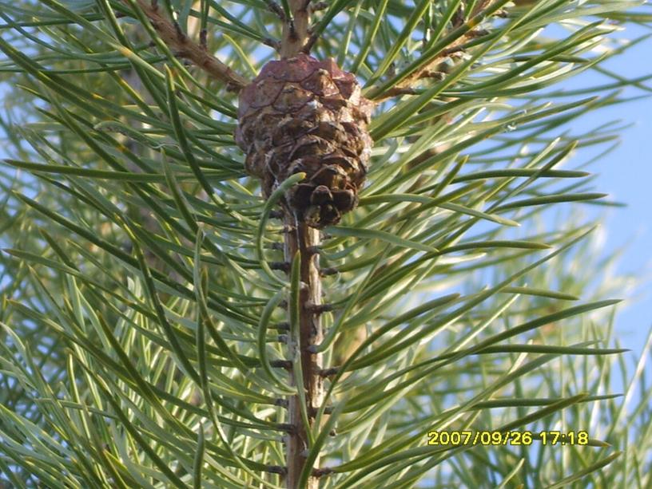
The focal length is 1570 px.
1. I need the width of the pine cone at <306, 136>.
3.2 centimeters
